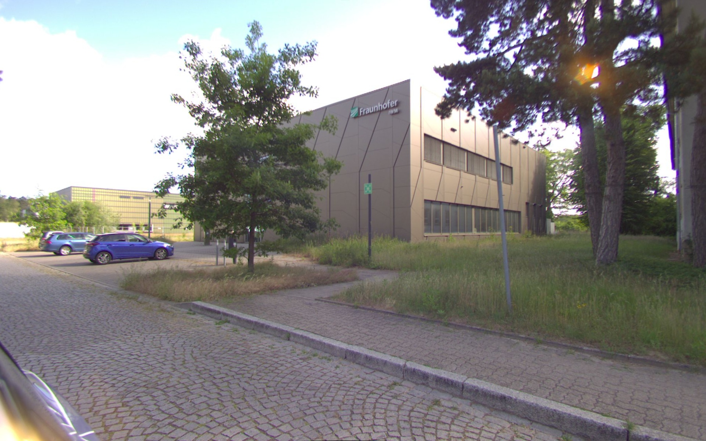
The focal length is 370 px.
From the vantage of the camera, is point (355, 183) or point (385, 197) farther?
point (355, 183)

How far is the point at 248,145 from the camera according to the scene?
29.1ft

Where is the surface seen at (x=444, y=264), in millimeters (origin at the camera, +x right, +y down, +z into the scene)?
(3214, 1475, 12215)

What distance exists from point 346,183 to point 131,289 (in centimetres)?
1676

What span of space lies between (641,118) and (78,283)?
50.6 feet

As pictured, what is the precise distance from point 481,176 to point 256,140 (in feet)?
78.8

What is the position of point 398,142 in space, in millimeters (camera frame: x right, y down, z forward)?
(3033, -4470, 22015)

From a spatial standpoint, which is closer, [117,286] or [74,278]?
[117,286]

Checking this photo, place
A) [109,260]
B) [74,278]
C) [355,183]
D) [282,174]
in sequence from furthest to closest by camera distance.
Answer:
[355,183] > [109,260] > [74,278] > [282,174]

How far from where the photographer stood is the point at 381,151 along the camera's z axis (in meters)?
22.9

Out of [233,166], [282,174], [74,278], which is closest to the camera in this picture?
[233,166]

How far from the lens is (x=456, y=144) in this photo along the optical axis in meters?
26.1

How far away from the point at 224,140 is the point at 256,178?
6.01 ft

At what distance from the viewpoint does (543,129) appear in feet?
28.8

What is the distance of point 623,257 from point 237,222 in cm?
1152

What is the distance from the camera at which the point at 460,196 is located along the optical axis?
26472 millimetres

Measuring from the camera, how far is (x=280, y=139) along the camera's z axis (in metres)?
10.1

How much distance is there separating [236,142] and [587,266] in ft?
32.4

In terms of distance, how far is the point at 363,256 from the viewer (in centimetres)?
1449

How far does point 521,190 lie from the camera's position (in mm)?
36588

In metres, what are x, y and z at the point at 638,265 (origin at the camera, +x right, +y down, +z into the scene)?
(7.93, 1.22, 10.00)

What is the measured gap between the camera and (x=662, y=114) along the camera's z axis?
23.2ft

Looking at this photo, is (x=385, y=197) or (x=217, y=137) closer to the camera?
(x=217, y=137)
